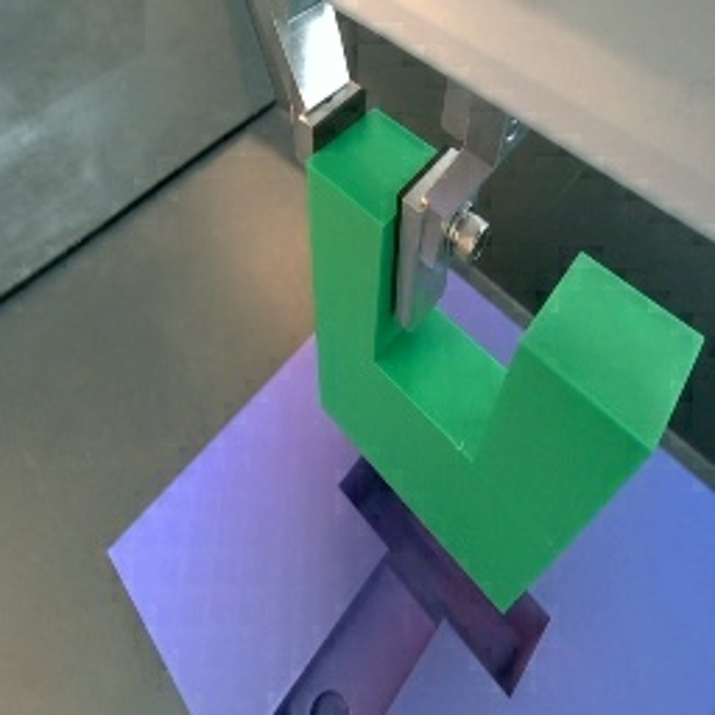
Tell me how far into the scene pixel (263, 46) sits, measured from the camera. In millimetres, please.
That's 442 millimetres.
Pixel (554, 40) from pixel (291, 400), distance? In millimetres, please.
It's about 200 millimetres.
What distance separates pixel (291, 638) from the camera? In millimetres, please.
194 millimetres, roughly.
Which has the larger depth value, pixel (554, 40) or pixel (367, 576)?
Pixel (367, 576) is further.
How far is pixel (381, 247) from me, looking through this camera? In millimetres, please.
I'd say 118 millimetres.
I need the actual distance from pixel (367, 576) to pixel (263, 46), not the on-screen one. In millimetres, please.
Close to 407 millimetres.
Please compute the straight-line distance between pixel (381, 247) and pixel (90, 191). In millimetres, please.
Approximately 357 millimetres.
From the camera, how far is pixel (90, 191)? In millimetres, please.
Roughly 375 millimetres from the viewpoint.
